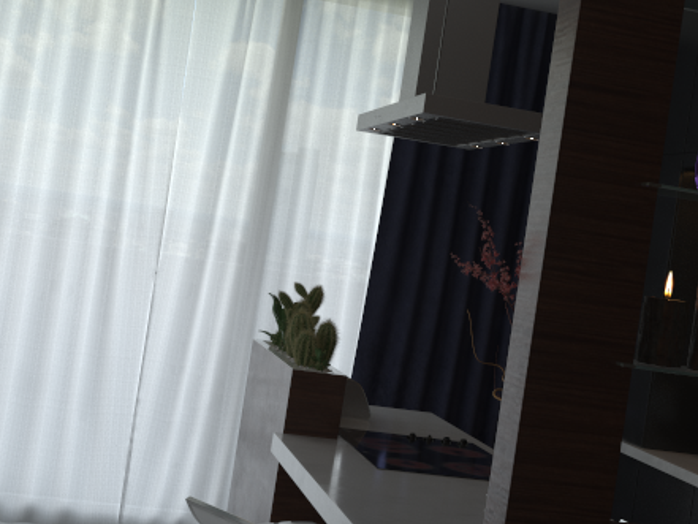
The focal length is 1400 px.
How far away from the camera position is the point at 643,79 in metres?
2.23

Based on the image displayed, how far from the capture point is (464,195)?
6303 millimetres

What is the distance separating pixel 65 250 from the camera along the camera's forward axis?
19.8 ft

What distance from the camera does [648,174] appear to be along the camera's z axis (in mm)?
2237

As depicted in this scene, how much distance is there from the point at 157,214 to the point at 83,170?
0.37m

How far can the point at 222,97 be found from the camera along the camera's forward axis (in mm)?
6089

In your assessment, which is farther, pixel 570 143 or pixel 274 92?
pixel 274 92

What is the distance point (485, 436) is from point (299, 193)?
1378 millimetres

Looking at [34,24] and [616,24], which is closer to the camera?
[616,24]

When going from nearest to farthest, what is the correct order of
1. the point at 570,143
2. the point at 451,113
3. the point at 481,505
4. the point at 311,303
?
1. the point at 570,143
2. the point at 481,505
3. the point at 451,113
4. the point at 311,303

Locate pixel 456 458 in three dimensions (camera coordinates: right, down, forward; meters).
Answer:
(0.34, 0.61, 4.39)

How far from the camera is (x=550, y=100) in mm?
2287

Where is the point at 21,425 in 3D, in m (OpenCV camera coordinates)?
(-1.37, 0.68, 5.97)

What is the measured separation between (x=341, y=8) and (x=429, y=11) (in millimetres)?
1467

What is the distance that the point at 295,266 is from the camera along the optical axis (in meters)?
6.23

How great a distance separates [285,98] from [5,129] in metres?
1.19

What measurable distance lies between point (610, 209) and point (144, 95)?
161 inches

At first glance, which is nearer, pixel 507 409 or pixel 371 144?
pixel 507 409

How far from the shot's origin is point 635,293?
2.24 meters

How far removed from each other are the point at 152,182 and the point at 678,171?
223 cm

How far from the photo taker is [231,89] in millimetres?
6050

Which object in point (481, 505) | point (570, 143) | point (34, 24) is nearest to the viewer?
point (570, 143)

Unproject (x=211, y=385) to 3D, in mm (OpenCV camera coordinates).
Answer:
(-600, 538, 6182)
